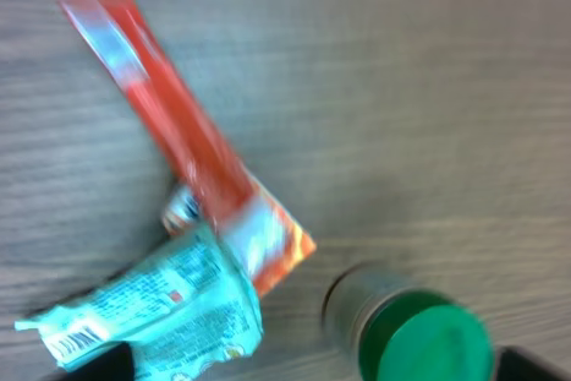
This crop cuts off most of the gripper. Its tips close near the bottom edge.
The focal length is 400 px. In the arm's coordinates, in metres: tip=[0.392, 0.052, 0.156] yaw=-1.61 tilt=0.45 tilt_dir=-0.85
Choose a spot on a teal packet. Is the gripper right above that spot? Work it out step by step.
Teal packet: at (179, 306)
Where the gripper would land: (241, 256)
Gap right in the image ~ -0.033 m
Gap up in the image ~ -0.024 m
Image right, in the arm's axes = (cos(yaw), sin(yaw)) = (cos(-1.61), sin(-1.61)) = (-0.039, -0.999)
Image up, in the arm's axes = (-sin(yaw), cos(yaw)) = (0.999, -0.039)
Move = gap right * image right + gap up * image up = -0.033 * (-0.039, -0.999) + (-0.024) * (0.999, -0.039) = (-0.023, 0.034) m
Target = tip + move = (0.392, 0.052) + (-0.023, 0.034) = (0.369, 0.086) m
Distance to move = sqrt((-0.023)**2 + 0.034**2) = 0.041 m
Lined up (within 0.02 m)? 0.041 >= 0.02, so no
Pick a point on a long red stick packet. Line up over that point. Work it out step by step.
Long red stick packet: at (270, 244)
Where the gripper would land: (241, 256)
Gap right in the image ~ 0.017 m
Gap up in the image ~ 0.004 m
Image right, in the arm's axes = (cos(yaw), sin(yaw)) = (cos(-1.61), sin(-1.61)) = (-0.039, -0.999)
Image up, in the arm's axes = (-sin(yaw), cos(yaw)) = (0.999, -0.039)
Move = gap right * image right + gap up * image up = 0.017 * (-0.039, -0.999) + 0.004 * (0.999, -0.039) = (0.003, -0.017) m
Target = tip + move = (0.392, 0.052) + (0.003, -0.017) = (0.395, 0.035) m
Distance to move = sqrt(0.003**2 + (-0.017)**2) = 0.017 m
Lined up to begin with (within 0.02 m)? 0.017 < 0.02, so yes
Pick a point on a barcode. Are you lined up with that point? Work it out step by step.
Barcode: at (78, 341)
Where the gripper would land: (241, 256)
Gap right in the image ~ -0.082 m
Gap up in the image ~ -0.041 m
Image right, in the arm's axes = (cos(yaw), sin(yaw)) = (cos(-1.61), sin(-1.61)) = (-0.039, -0.999)
Image up, in the arm's axes = (-sin(yaw), cos(yaw)) = (0.999, -0.039)
Move = gap right * image right + gap up * image up = -0.082 * (-0.039, -0.999) + (-0.041) * (0.999, -0.039) = (-0.038, 0.084) m
Target = tip + move = (0.392, 0.052) + (-0.038, 0.084) = (0.354, 0.136) m
Distance to move = sqrt((-0.038)**2 + 0.084**2) = 0.092 m
Lined up (within 0.02 m)? 0.092 >= 0.02, so no
